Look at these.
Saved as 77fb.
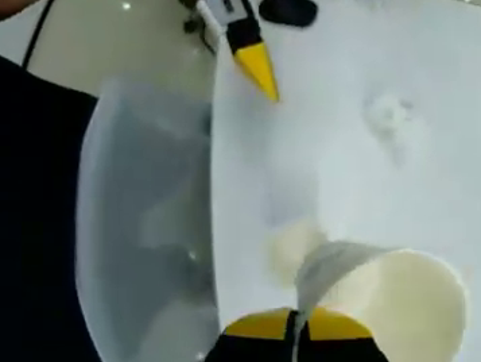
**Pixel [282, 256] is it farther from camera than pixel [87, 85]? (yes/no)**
No.

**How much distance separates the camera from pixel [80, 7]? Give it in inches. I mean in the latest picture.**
Maybe 57.6 inches.

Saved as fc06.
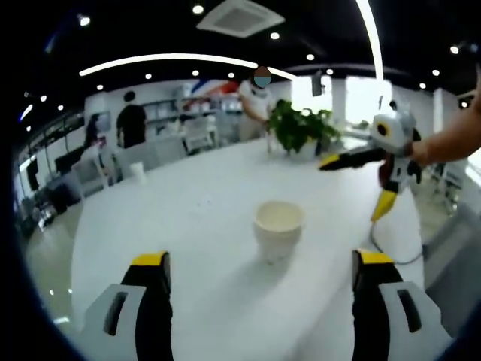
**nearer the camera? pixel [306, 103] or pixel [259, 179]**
Pixel [259, 179], it seems.

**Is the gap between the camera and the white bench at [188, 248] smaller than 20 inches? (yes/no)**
Yes.

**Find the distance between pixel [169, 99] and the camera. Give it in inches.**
That's 150.5 inches.

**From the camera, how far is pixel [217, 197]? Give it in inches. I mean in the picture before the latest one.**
Roughly 16.1 inches from the viewpoint.

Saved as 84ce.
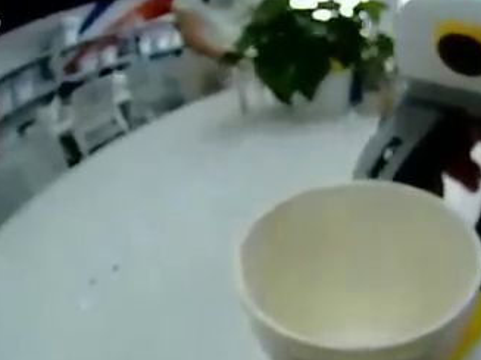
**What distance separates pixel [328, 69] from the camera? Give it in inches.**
It's about 24.9 inches away.

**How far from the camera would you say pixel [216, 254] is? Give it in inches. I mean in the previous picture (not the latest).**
The camera is 11.4 inches from pixel [216, 254].

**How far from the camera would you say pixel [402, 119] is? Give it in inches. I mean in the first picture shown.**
Roughly 13.0 inches.

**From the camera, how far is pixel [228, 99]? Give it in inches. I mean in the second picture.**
190.2 inches from the camera.

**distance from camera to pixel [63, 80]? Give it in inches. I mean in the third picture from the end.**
Pixel [63, 80] sits about 54.9 inches away.

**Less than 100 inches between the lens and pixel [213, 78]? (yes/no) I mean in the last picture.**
Yes.

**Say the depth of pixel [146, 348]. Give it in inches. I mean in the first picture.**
Maybe 13.2 inches.

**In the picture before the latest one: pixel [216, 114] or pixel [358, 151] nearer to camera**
I'd say pixel [358, 151].

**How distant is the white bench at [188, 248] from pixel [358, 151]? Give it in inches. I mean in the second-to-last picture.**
Roughly 15.9 inches.

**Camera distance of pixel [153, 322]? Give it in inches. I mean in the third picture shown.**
Depth: 10.1 inches.

